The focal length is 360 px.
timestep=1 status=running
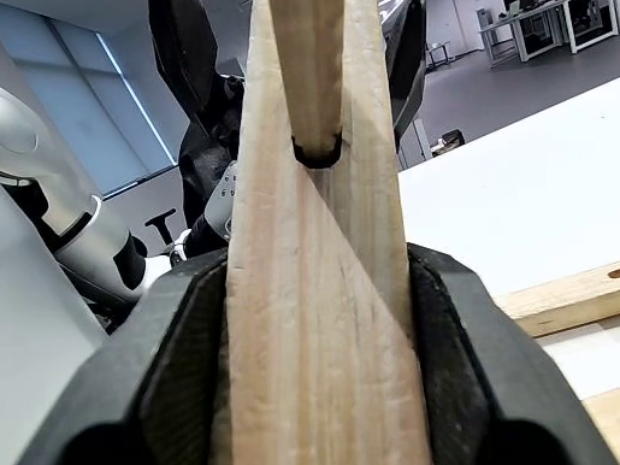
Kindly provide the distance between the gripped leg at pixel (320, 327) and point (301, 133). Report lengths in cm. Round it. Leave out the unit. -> 4
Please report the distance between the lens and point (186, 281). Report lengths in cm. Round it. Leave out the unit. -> 7
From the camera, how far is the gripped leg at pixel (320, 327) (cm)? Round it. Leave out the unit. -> 8
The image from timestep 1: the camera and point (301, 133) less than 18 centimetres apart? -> yes
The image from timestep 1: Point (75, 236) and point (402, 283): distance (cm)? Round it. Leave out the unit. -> 33
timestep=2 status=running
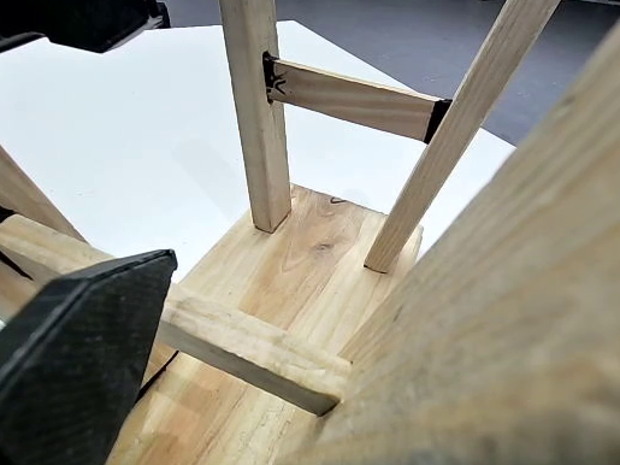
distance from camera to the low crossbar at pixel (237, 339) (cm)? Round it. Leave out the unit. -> 10
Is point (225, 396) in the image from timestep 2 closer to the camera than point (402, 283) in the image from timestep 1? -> no
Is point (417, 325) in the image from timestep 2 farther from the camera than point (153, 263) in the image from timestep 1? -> no
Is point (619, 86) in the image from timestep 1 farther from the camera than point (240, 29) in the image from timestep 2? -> yes
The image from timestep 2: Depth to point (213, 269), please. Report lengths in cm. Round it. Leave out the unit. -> 27
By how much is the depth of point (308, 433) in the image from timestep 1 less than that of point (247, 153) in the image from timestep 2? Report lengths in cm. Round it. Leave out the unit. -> 17
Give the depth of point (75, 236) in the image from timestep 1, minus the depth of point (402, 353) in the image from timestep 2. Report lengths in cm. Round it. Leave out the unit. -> 24
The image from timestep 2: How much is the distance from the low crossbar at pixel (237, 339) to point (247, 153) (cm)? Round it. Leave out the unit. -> 17
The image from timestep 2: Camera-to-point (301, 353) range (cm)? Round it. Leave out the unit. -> 10
